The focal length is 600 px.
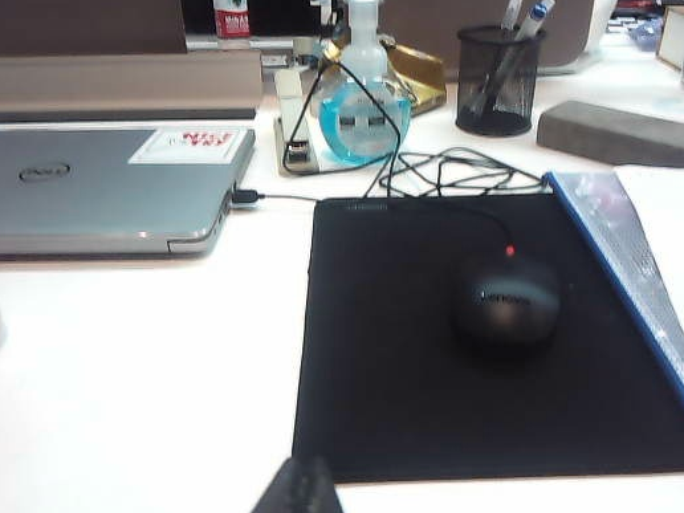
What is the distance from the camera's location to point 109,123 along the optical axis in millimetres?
692

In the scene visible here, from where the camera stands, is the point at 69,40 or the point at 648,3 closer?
the point at 69,40

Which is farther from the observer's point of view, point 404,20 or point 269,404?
point 404,20

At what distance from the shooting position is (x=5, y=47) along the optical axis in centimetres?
78.4

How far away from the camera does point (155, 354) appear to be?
0.347 metres

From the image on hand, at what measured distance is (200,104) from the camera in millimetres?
764

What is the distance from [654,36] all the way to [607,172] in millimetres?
612

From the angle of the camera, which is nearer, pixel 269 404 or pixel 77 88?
pixel 269 404

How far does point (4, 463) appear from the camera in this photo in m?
0.285

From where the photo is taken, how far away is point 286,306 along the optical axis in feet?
1.250

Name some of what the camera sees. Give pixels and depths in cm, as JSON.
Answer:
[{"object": "white worktop", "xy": [117, 383], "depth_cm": 32.8}]

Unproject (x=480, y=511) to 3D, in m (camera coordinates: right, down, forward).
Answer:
(0.058, 0.106, 0.252)

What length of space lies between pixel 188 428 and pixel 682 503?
0.223m

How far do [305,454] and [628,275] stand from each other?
228 millimetres

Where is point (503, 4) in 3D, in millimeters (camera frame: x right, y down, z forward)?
(199, -312, 740)

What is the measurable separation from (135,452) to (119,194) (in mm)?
254

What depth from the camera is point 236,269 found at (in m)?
0.422

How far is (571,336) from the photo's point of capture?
0.342 metres
